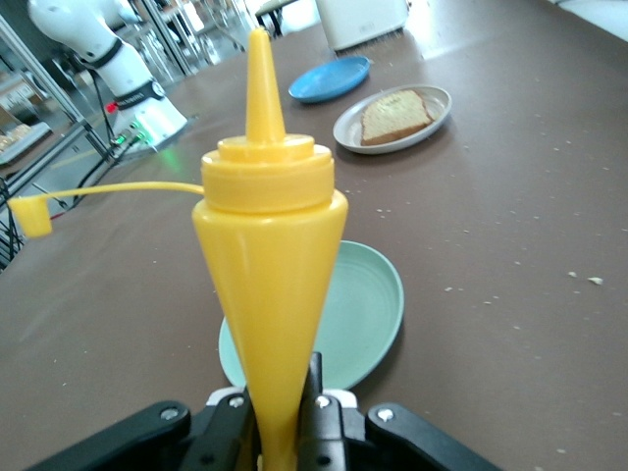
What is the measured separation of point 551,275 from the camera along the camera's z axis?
0.346 m

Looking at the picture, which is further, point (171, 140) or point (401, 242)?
point (171, 140)

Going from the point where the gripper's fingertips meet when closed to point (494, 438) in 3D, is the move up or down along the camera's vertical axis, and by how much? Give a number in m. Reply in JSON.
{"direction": "down", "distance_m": 0.084}

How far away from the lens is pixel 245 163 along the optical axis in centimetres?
9.9

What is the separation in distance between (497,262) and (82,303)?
1.968 feet

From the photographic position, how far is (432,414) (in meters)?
0.296

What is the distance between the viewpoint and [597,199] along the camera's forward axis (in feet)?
1.280

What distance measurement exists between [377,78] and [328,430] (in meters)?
0.857

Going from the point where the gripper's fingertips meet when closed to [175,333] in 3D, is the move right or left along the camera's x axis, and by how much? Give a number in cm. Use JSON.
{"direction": "left", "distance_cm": 16.6}

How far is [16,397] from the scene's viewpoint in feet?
1.605

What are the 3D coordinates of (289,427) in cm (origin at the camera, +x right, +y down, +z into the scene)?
(-0.9, 6.2, 12.4)

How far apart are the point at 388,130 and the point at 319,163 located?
1.761 ft

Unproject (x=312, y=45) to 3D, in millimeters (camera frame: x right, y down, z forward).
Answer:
(-14, -635, 1252)

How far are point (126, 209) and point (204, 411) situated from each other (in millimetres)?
791

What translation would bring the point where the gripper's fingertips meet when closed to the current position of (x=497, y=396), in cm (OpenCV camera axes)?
(14.9, 6.3, 12.5)

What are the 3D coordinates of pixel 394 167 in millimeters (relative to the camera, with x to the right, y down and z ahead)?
(116, -104, 564)

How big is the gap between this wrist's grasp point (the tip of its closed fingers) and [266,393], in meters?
0.048

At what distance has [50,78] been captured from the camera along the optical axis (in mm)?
1747

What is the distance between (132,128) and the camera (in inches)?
40.02

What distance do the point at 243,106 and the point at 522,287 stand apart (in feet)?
2.922

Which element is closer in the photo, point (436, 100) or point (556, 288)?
point (556, 288)

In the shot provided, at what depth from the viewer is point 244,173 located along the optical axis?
0.097m

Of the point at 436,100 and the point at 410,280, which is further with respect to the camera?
the point at 436,100

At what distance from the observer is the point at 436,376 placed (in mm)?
318

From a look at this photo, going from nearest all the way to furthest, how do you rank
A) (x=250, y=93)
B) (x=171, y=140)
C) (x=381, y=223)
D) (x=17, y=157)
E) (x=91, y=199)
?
(x=250, y=93)
(x=381, y=223)
(x=91, y=199)
(x=171, y=140)
(x=17, y=157)

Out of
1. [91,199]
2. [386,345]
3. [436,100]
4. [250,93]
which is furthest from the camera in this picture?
[91,199]

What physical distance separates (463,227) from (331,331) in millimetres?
190
